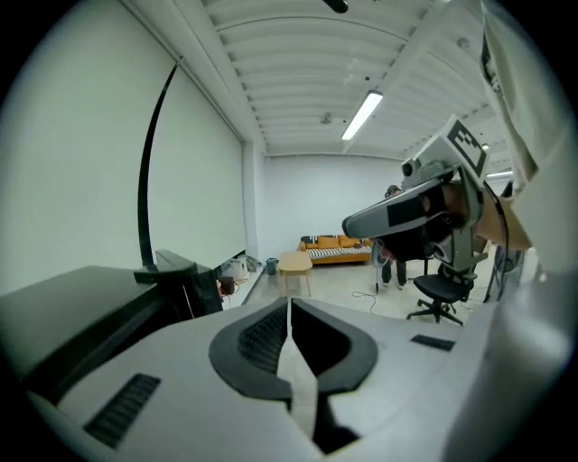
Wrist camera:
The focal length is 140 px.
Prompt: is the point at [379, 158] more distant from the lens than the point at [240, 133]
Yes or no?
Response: yes

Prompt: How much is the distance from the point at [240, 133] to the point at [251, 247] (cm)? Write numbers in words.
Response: two hundred three centimetres

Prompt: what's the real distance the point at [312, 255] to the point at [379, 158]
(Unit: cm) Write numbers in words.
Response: three hundred twenty-six centimetres

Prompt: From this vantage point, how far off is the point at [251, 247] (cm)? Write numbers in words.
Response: two hundred forty-three centimetres

